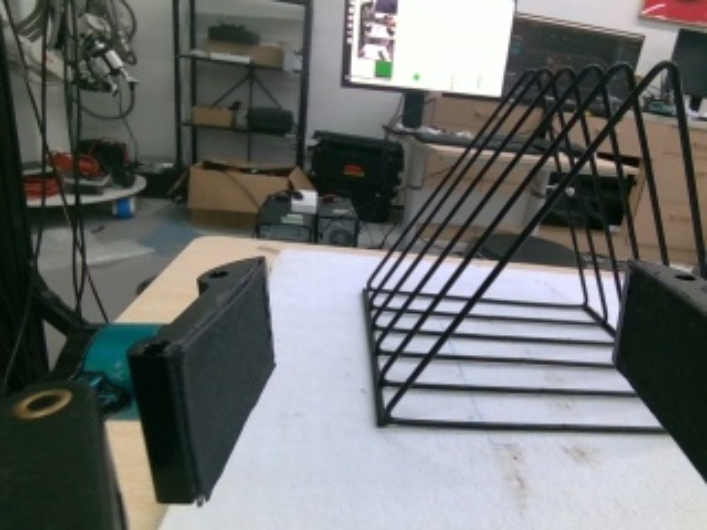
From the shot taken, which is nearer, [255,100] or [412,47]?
[412,47]

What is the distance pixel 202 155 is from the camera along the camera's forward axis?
129.78 inches

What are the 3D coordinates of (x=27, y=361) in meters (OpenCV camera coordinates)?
(-0.686, 0.204, 1.077)

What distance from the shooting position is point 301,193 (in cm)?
183.4

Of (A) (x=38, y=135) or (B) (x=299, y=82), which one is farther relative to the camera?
(B) (x=299, y=82)

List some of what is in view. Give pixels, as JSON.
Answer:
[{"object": "black wire rack", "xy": [531, 288]}]

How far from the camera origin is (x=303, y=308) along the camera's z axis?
1.159 ft

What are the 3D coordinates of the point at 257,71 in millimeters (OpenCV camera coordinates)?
(-615, -1252, 3164)

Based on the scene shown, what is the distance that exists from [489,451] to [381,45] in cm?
167.2

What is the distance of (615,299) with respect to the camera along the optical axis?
426 mm

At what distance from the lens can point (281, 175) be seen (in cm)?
272.1

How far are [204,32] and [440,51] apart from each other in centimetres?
196.4

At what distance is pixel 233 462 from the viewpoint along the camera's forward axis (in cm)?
20.9

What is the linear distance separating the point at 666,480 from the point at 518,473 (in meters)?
0.073

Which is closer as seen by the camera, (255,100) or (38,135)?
(38,135)

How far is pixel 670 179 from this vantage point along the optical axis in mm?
2685

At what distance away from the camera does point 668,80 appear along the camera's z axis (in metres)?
2.874

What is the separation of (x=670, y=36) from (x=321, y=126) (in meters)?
2.383
